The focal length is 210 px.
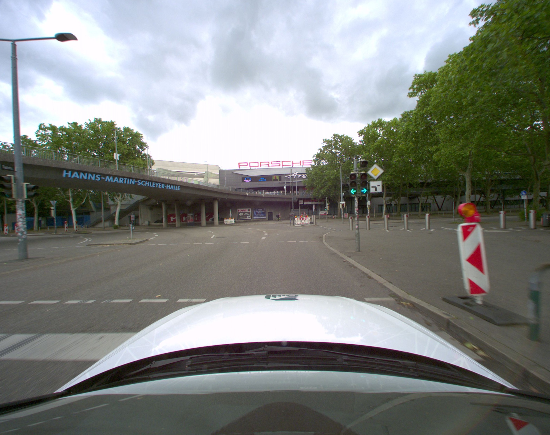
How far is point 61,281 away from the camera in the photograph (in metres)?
5.12

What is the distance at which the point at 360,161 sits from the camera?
25.7ft

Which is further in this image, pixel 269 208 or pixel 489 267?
pixel 269 208

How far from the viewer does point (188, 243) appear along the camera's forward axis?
39.8ft

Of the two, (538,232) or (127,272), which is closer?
(127,272)

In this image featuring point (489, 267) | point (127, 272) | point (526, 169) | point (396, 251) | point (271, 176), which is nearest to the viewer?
point (489, 267)

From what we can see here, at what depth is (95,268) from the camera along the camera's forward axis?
21.4 ft

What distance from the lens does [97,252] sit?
9.42 metres

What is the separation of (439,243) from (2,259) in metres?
18.6

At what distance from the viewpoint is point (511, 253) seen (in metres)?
6.57

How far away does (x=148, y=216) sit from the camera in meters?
48.7

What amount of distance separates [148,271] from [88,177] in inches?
781

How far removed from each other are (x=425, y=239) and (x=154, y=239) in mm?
17014

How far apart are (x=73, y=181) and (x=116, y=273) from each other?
19908 mm

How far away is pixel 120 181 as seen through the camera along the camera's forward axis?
2169 centimetres

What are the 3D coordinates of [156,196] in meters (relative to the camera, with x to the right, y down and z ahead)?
(-20.39, -3.23, 34.36)

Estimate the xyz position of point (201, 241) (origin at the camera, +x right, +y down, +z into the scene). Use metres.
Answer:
(-4.86, 1.58, 13.02)

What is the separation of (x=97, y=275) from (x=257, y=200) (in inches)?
1672

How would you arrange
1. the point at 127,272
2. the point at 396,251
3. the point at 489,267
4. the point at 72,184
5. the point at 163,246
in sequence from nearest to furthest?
the point at 489,267, the point at 127,272, the point at 396,251, the point at 163,246, the point at 72,184

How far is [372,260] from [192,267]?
5.60m

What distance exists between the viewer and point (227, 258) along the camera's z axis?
7639 mm

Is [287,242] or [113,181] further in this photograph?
[113,181]

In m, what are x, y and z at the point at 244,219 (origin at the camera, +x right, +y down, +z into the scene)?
(-8.27, 0.66, 50.15)
